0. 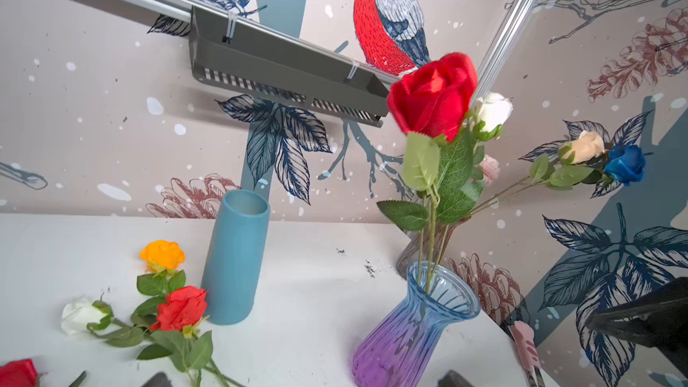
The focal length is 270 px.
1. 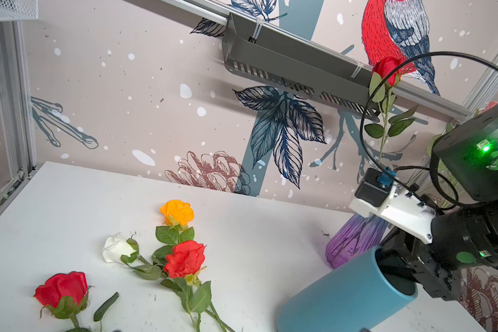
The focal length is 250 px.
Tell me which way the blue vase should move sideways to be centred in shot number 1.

Left.

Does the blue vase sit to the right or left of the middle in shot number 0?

Left.

